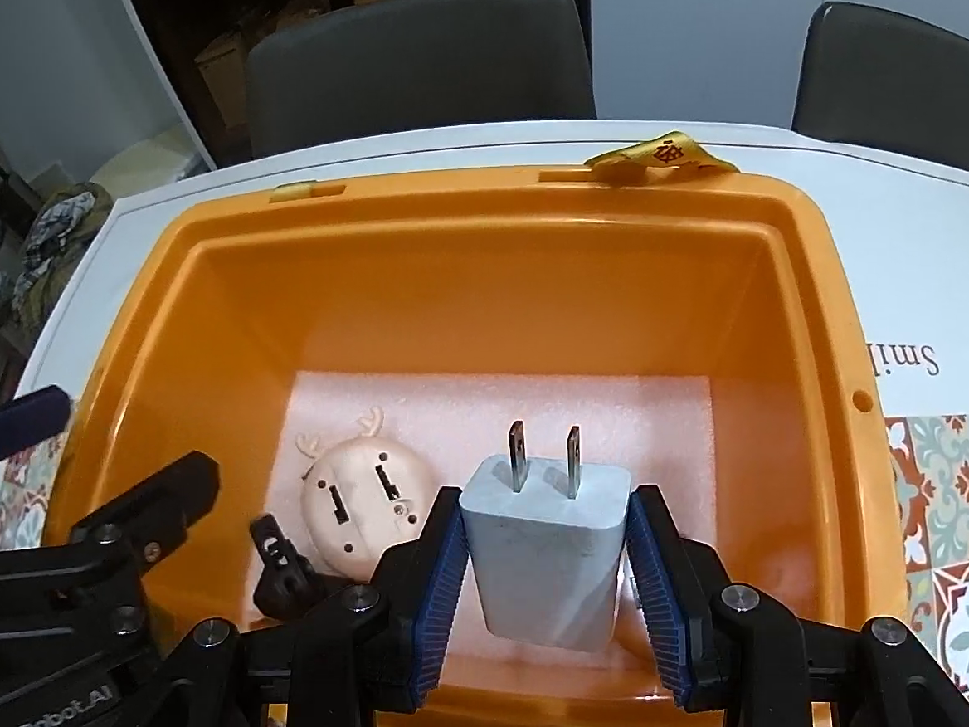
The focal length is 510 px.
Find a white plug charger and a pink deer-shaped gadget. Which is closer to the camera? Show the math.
White plug charger: pixel (551, 557), depth ≈ 10.4 cm
Pink deer-shaped gadget: pixel (362, 494), depth ≈ 22.5 cm
Compare the depths: 10.4 < 22.5
Closer to the camera: white plug charger
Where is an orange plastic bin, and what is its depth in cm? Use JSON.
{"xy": [814, 316], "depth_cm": 15.1}
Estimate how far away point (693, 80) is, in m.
0.735
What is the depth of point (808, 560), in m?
0.130
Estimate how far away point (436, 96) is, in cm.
46.0
